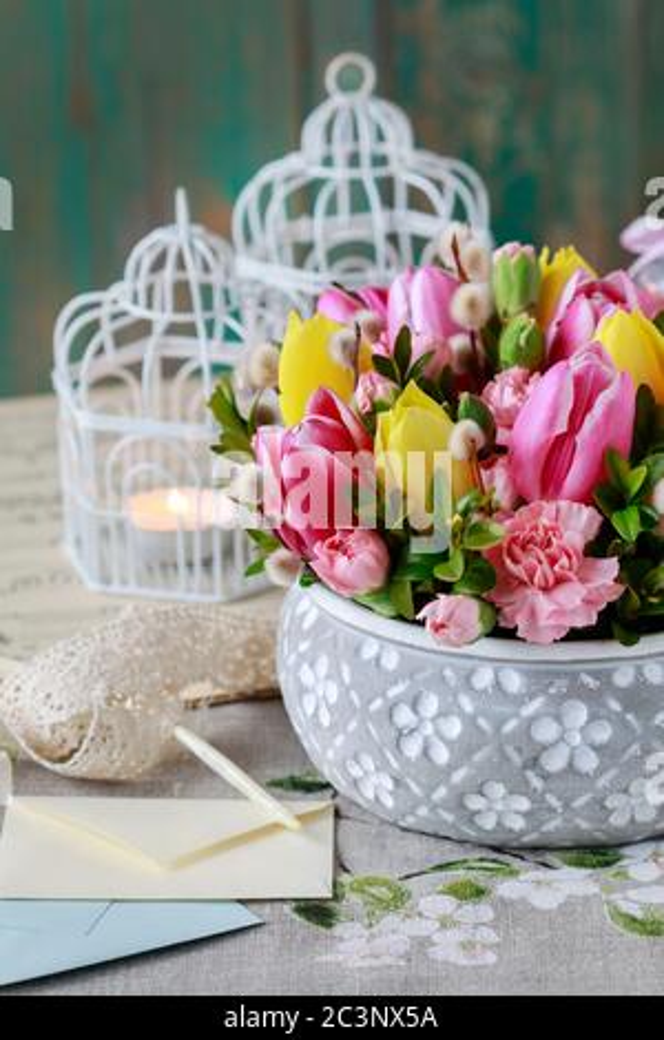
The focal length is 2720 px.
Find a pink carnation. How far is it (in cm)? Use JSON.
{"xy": [552, 572], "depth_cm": 80.5}
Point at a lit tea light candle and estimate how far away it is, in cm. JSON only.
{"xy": [178, 523], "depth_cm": 115.2}
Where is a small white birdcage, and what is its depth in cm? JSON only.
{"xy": [151, 421], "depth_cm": 114.6}
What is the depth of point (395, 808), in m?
0.874
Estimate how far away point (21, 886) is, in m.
0.858
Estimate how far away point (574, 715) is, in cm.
83.3
